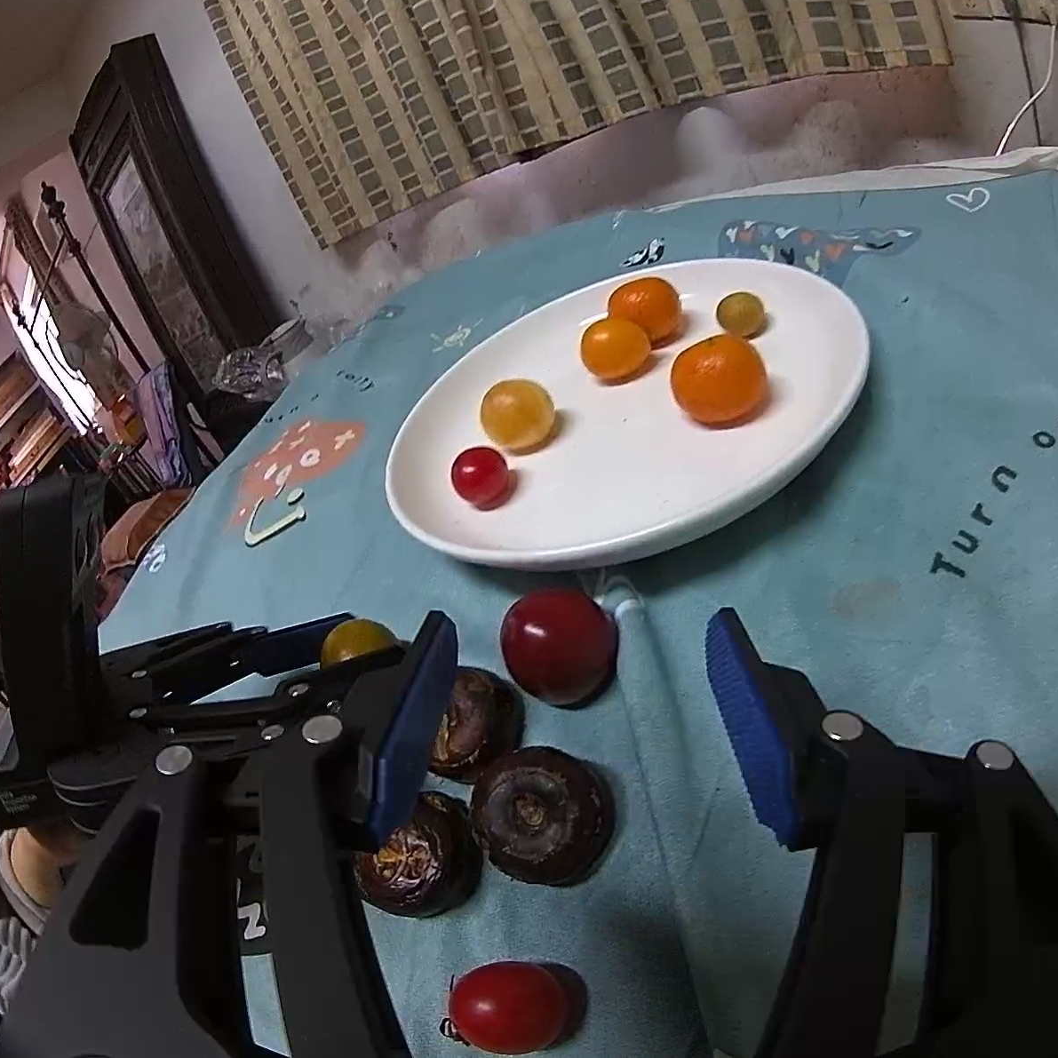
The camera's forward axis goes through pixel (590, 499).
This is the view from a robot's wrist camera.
If the camera's axes are x right, y down, z forward, what are the coordinates of the dark red plum relative to the camera, in centimeters?
(-0.9, 5.1, 16.8)
